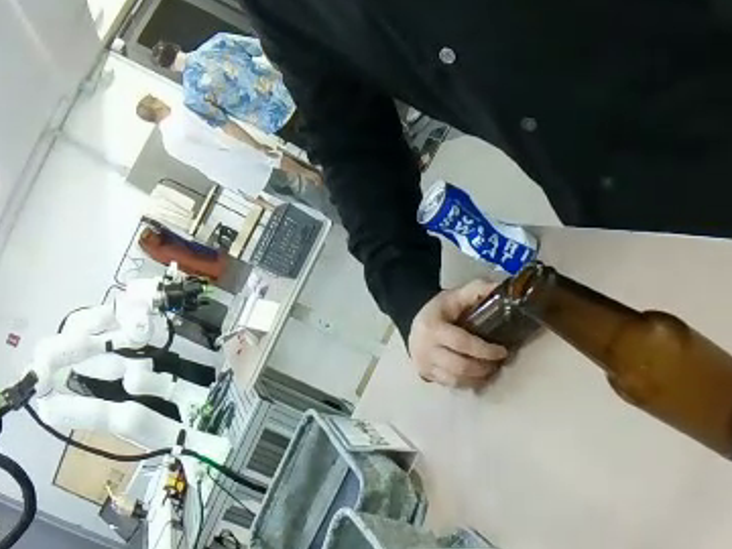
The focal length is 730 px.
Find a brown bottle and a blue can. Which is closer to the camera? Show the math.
Brown bottle: pixel (659, 362), depth ≈ 37.6 cm
Blue can: pixel (446, 214), depth ≈ 75.1 cm
Compare the depths: 37.6 < 75.1
Closer: brown bottle
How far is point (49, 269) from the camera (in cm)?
523.5
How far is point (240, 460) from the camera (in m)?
2.251
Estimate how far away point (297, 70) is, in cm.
78.0
